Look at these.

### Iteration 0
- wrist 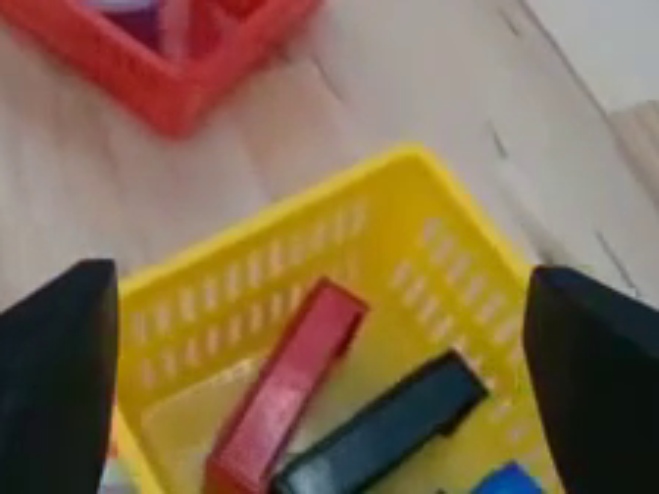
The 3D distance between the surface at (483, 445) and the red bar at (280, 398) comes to 7 cm.
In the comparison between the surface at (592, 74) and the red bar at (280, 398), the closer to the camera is the red bar at (280, 398).
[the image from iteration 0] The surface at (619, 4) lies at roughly 39 cm from the camera.

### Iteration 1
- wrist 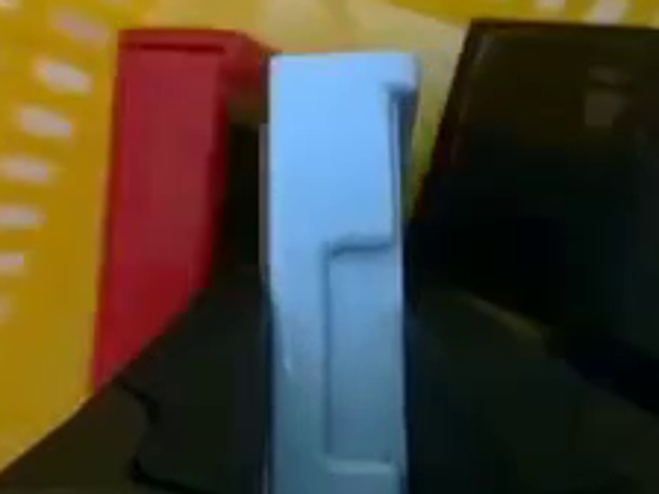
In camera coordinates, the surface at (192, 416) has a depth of 7 cm.
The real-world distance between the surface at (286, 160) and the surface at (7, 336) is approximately 7 cm.
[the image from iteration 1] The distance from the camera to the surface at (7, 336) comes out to 14 cm.

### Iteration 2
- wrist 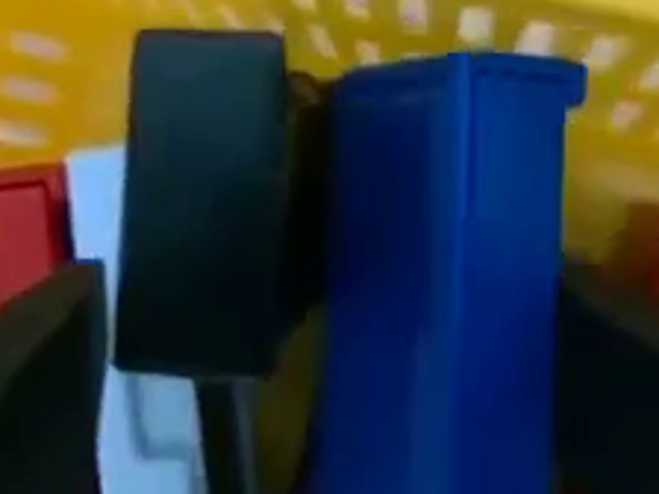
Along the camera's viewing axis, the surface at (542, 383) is 10 cm out.
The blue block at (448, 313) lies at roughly 10 cm from the camera.
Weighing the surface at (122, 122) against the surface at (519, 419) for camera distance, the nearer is the surface at (519, 419).

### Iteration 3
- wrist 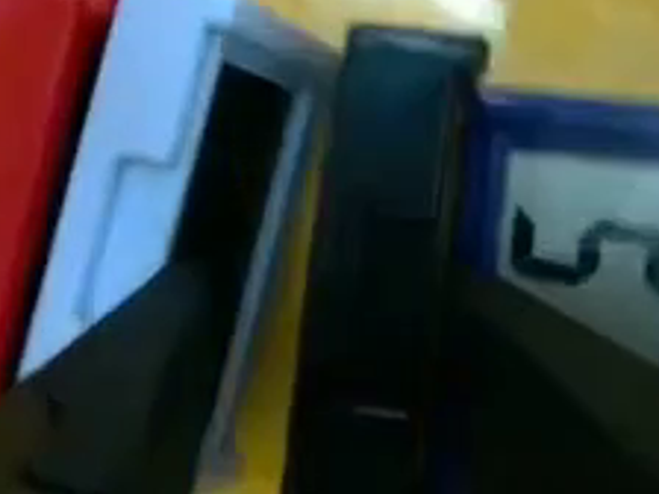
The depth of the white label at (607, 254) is 11 cm.
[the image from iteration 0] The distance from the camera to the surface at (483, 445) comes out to 29 cm.
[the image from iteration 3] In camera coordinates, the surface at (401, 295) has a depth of 9 cm.
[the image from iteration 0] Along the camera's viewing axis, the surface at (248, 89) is 34 cm out.
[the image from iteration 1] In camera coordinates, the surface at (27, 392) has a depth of 14 cm.
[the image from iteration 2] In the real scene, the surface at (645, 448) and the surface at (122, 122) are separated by 10 cm, point to point.
